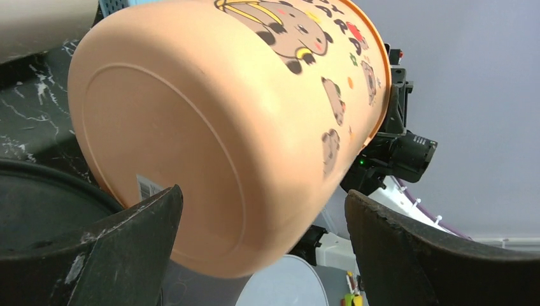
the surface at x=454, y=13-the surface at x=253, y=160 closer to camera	The surface at x=253, y=160
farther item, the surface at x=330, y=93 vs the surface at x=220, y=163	The surface at x=330, y=93
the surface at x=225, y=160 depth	15 cm
